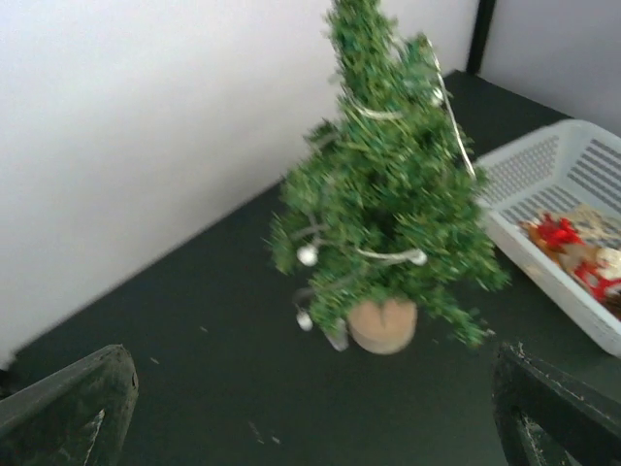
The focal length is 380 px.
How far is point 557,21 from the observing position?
0.772 m

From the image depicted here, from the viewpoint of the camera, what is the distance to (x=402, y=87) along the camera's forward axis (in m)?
0.266

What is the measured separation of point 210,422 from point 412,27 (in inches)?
31.31

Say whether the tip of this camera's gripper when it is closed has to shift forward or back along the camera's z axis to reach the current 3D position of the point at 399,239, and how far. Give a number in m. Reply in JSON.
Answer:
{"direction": "forward", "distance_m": 0.239}

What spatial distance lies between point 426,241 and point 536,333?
1.121ft

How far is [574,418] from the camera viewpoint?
0.068 m

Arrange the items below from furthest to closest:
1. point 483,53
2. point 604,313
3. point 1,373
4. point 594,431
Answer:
1. point 483,53
2. point 1,373
3. point 604,313
4. point 594,431

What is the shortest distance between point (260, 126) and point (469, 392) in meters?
0.529

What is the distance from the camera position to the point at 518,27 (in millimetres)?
837

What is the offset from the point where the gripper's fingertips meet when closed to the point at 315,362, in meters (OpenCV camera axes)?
(0.004, 0.151, 0.454)

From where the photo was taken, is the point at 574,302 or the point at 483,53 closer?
the point at 574,302

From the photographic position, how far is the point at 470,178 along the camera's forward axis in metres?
0.296

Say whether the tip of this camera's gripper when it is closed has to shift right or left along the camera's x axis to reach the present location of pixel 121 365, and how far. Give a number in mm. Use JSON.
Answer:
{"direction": "left", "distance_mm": 48}

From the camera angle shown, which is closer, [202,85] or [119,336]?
[202,85]

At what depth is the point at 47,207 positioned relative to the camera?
20.79 inches

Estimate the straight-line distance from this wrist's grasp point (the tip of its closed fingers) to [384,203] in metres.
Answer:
0.256

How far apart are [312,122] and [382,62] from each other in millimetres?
514

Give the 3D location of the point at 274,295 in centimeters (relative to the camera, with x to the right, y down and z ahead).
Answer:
(-6.3, 9.9, 62.4)

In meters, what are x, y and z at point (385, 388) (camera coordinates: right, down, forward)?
(0.099, 0.209, 0.516)

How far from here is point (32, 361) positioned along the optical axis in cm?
60.7

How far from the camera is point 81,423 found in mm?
79

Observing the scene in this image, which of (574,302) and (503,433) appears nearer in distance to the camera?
(503,433)

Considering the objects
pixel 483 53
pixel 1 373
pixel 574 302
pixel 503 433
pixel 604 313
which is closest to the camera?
pixel 503 433

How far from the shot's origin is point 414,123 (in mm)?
282

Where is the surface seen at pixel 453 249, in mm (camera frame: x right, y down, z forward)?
(129, 14, 347)

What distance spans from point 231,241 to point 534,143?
21.31 inches

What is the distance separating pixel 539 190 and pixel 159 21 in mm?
658
